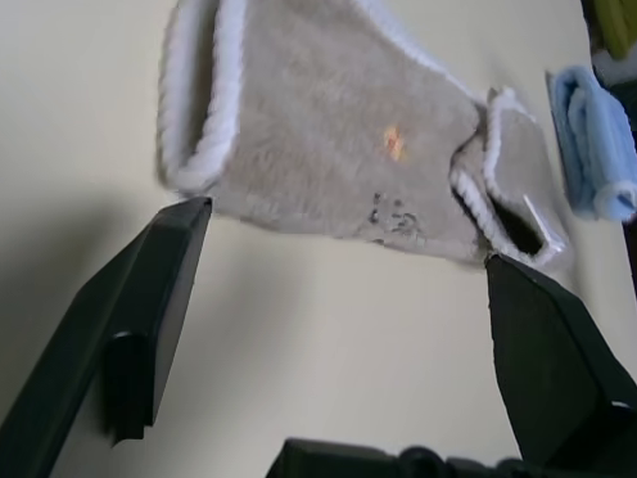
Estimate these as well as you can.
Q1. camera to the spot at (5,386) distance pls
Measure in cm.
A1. approx. 12.6 cm

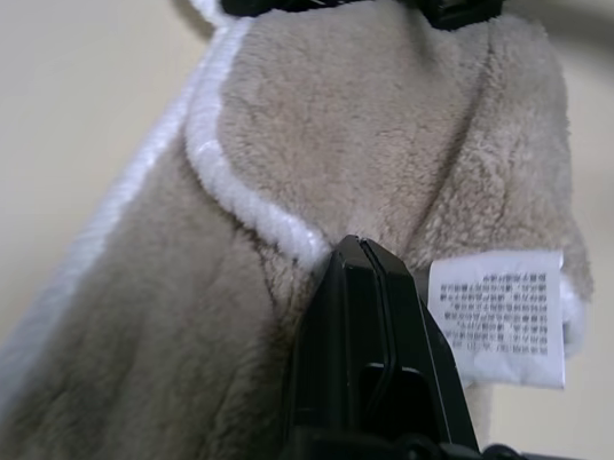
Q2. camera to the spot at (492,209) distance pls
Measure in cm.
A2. approx. 17.2 cm

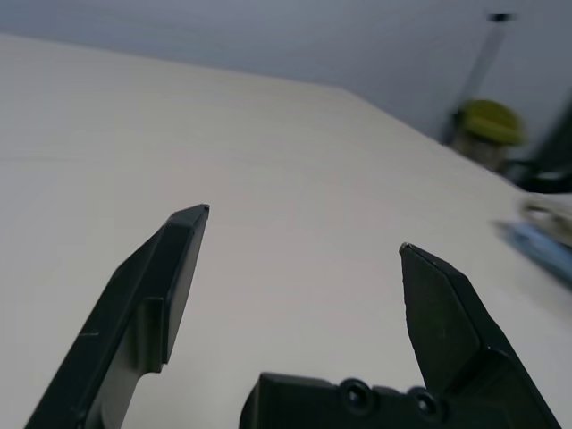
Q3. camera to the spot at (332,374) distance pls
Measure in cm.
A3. approx. 19.7 cm

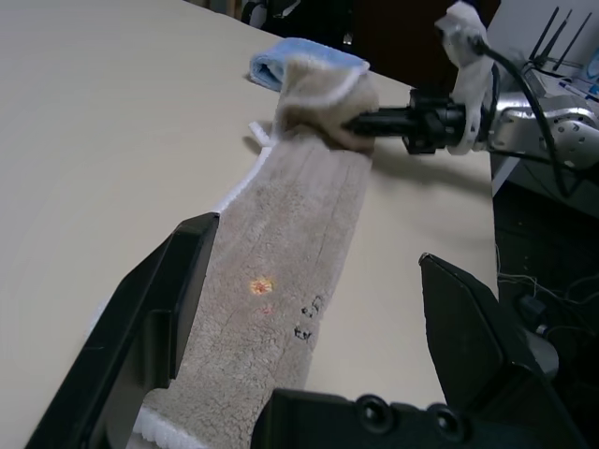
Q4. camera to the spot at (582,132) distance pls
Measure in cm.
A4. approx. 33.9 cm

